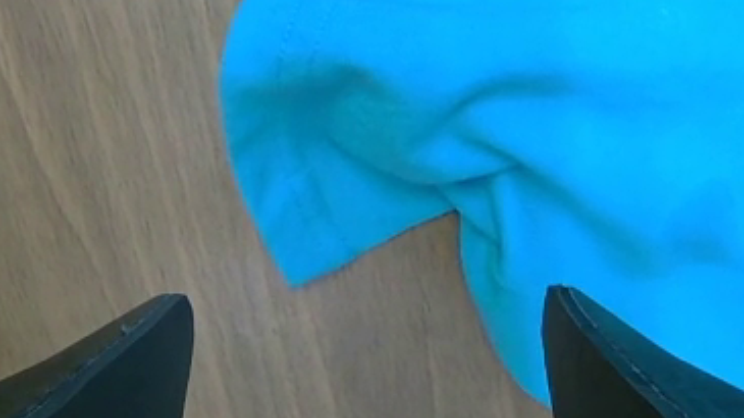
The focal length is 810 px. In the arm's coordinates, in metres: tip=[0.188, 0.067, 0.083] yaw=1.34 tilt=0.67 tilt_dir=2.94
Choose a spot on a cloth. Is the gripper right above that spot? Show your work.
Cloth: pixel (667, 3)
Spot straight below the gripper: (380, 231)
Error right in the image ≈ 0.069 m
Error up in the image ≈ 0.056 m
Image right, in the arm's axes = (cos(yaw), sin(yaw)) = (cos(1.34), sin(1.34)) = (0.229, 0.973)
Image up, in the arm's axes = (-sin(yaw), cos(yaw)) = (-0.973, 0.229)
Move = error right · image right + error up · image up = 0.069 · (0.229, 0.973) + 0.056 · (-0.973, 0.229) = (-0.039, 0.080) m
Goal = tip + move = (0.188, 0.067) + (-0.039, 0.080) = (0.149, 0.147) m
Length of the move = √((-0.039)² + 0.080²) = 0.089 m
Lined up (within 0.02 m)? 0.089 ≥ 0.02, so no
